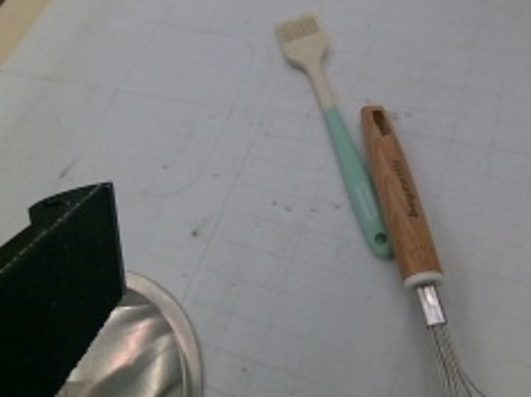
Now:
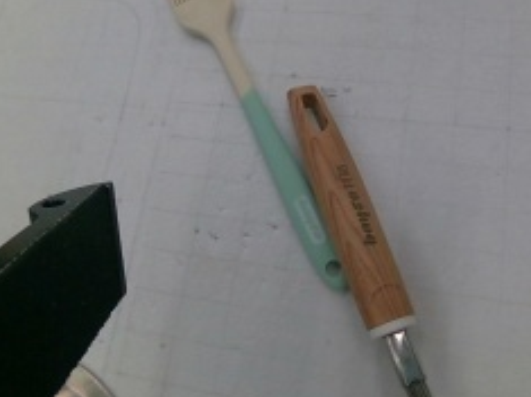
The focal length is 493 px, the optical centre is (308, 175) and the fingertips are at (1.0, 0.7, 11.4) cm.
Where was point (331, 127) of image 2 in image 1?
[392, 135]
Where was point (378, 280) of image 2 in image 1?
[416, 242]
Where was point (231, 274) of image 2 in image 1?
[297, 237]
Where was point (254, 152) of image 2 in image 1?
[328, 151]
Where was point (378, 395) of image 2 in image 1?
[405, 343]
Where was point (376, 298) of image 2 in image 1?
[413, 254]
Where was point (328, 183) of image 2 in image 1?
[385, 171]
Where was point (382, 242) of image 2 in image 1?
[423, 217]
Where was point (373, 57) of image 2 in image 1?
[431, 93]
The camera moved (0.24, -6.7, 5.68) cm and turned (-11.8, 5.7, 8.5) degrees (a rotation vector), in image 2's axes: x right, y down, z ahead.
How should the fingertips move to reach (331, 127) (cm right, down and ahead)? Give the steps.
In image 1: (392, 135)
Lens distortion: small
Corrected for the turn = (392, 135) rotated by (11.8, -5.7, -8.5) degrees = (330, 22)
Disparity in y = 22 - 127 = -105 px
Pixels from centre = 22 - 175 = -153 px
Depth = (focal length · move down - pixels from centre · move ahead) / disparity = (493 · (-6.7) - (-153) · 5.68) / (-105) = (-3303.1 - (-869.04)) / (-105) = -2434.06 / (-105) = 23.2 cm
Right of the camera = (x - centre x) · depth / focal length = (331 - 308) · 23.2 / 493 = 1.1 cm
Down from the camera = (y - centre y) · depth / focal length = (127 - 175) · 23.2 / 493 = -2.3 cm
From the fingertips = (right, down, depth) - fingertips = (1.1, -2.3, 23.2) - (1.0, 0.7, 11.4) = (0.1, -3.0, 11.8) cm
Would the fingertips close on that exact spot? no
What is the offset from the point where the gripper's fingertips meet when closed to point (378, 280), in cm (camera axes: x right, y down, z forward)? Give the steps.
In image 1: (416, 242)
Lens distortion: small
Corrected for the turn = (416, 242) rotated by (11.8, -5.7, -8.5) degrees = (366, 127)
Disparity in y = 127 - 280 = -153 px
Pixels from centre = 127 - 175 = -48 px
Depth = (focal length · move down - pixels from centre · move ahead) / disparity = (493 · (-6.7) - (-48) · 5.68) / (-153) = (-3303.1 - (-272.64)) / (-153) = -3030.46 / (-153) = 19.8 cm
Right of the camera = (x - centre x) · depth / focal length = (378 - 308) · 19.8 / 493 = 2.8 cm
Down from the camera = (y - centre y) · depth / focal length = (280 - 175) · 19.8 / 493 = 4.2 cm
From the fingertips = (right, down, depth) - fingertips = (2.8, 4.2, 19.8) - (1.0, 0.7, 11.4) = (1.8, 3.5, 8.4) cm
Would the fingertips close on that exact spot? no
